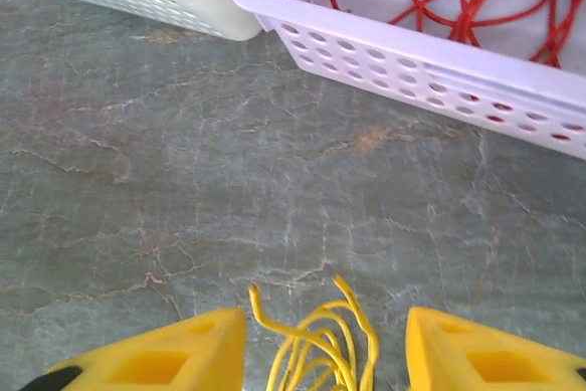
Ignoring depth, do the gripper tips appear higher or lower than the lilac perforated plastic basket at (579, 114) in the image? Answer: In the image, the gripper tips appear lower than the lilac perforated plastic basket at (579, 114).
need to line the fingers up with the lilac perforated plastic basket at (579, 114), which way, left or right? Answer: Right, that's it.
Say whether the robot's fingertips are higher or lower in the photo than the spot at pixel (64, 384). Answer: In the photo, the robot's fingertips appear higher than the spot at pixel (64, 384).
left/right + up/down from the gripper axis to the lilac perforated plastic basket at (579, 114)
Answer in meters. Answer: The gripper should go 0.087 m to the right and 0.034 m up.
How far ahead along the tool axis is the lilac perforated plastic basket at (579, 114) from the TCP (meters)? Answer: Looks like 0.062 m.
